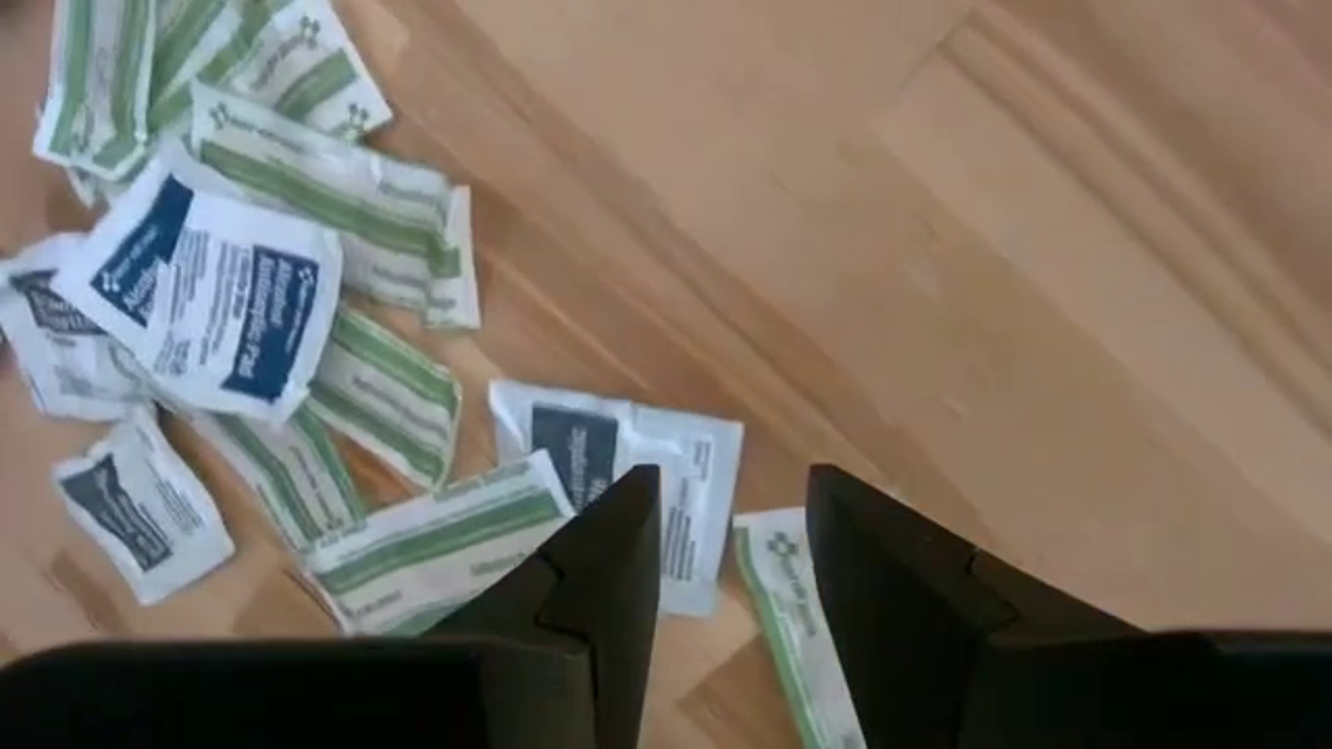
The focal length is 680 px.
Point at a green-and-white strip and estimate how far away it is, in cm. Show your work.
Location: (386, 394)
Opposite edges: (322, 355), (455, 442)
Size in the image = √((455 − 322)² + (442 − 355)²) = 159 px
Actual size ≈ 3.9 cm
Distance = focal length × actual size / size in the image = 680 × 3.9 / 159 = 16.7 cm
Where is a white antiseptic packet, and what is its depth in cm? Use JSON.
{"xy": [431, 550], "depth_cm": 16.6}
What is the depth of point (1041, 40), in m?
0.110
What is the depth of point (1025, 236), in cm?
11.6
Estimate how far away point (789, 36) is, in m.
0.121
